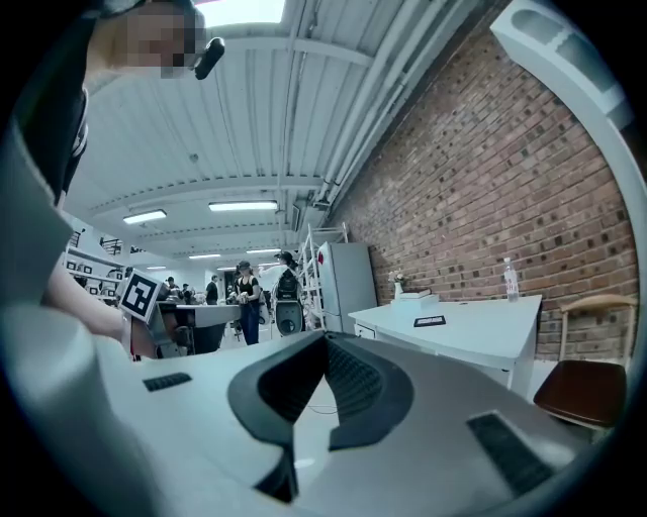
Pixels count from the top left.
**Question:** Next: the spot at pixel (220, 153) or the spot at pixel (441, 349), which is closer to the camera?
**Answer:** The spot at pixel (441, 349).

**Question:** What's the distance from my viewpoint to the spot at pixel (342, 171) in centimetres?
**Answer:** Roughly 197 centimeters.

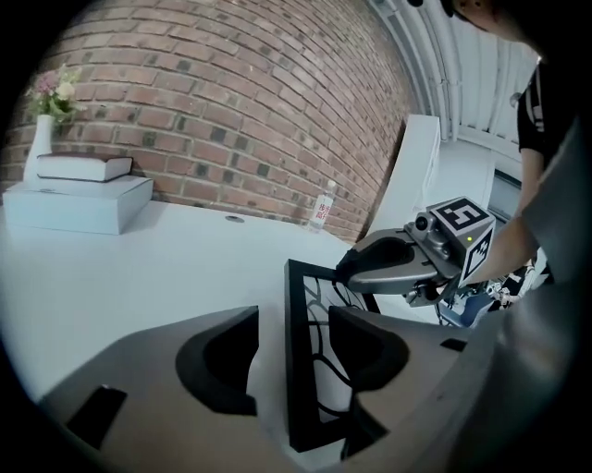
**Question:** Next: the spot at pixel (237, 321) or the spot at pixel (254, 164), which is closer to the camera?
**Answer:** The spot at pixel (237, 321).

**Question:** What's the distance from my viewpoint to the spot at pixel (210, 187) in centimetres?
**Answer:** Roughly 39 centimeters.

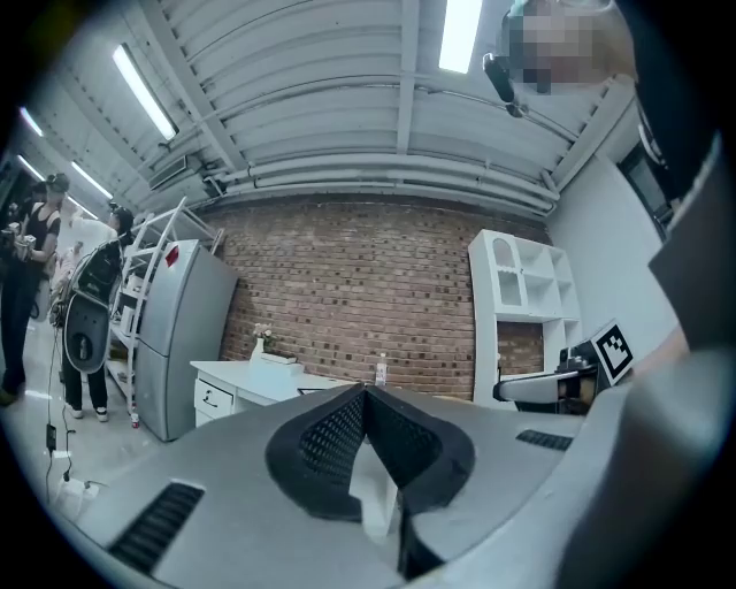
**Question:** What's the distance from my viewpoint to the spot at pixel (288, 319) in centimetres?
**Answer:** Roughly 137 centimeters.

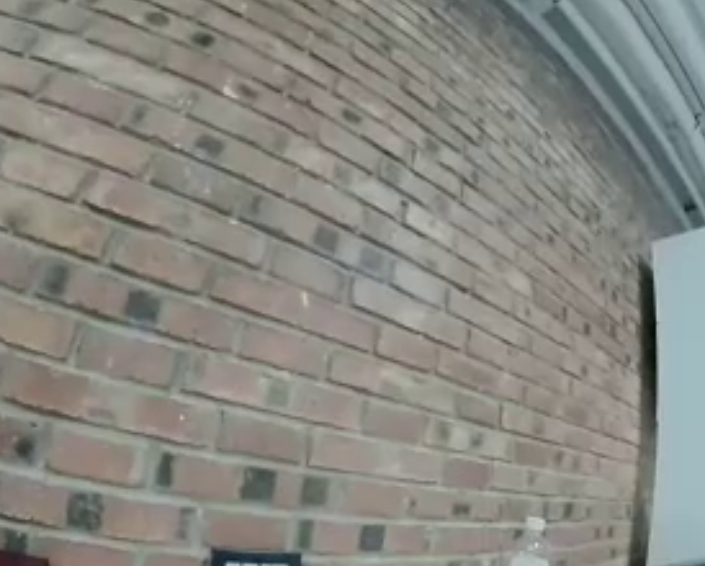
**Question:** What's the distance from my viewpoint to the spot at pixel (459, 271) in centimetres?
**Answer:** Roughly 71 centimeters.

